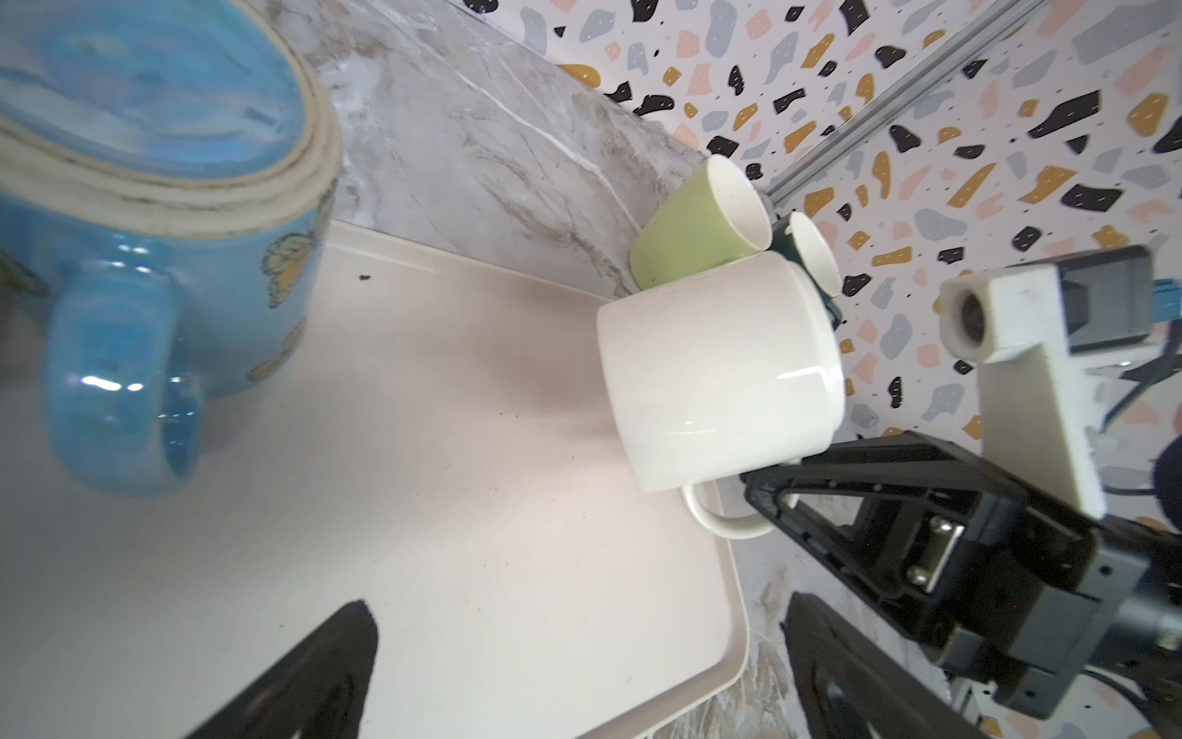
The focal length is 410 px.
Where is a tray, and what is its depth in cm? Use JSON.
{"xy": [416, 475], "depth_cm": 21.2}
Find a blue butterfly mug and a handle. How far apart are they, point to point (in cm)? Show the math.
Blue butterfly mug: pixel (170, 132), depth ≈ 9.5 cm
Handle: pixel (125, 411), depth ≈ 9.4 cm
Offset in the image plane ≈ 6.1 cm
Depth offset = 9.5 - 9.4 = 0.1 cm
Straight-line distance = √(offset in the image plane² + depth offset²) = √(6.1² + 0.1²) = 6.1 cm
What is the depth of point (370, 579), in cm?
18.7
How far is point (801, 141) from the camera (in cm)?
65.1
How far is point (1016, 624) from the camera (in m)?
0.136
